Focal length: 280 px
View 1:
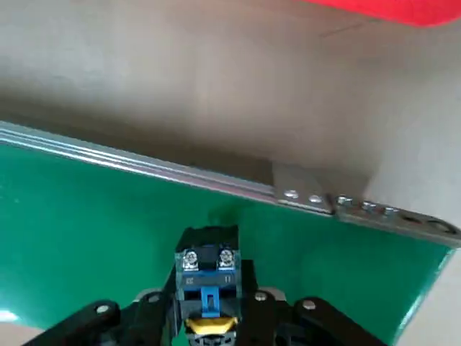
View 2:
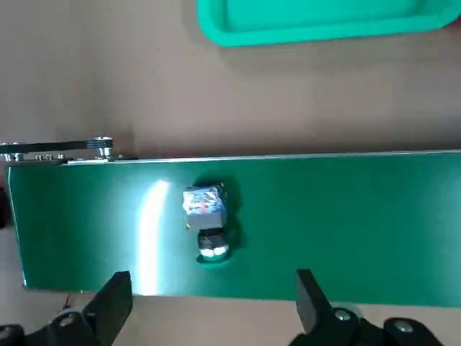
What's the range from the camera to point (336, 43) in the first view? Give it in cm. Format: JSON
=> {"answer_cm": 18.8}
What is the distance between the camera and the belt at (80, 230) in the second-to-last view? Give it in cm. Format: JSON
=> {"answer_cm": 17.7}
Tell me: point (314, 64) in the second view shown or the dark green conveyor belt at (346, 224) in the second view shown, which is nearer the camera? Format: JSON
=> {"answer": "dark green conveyor belt at (346, 224) in the second view shown"}
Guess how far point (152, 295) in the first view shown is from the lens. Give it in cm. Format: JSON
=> {"answer_cm": 11.2}
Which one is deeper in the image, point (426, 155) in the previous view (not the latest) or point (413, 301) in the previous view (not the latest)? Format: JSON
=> {"answer": "point (426, 155) in the previous view (not the latest)"}
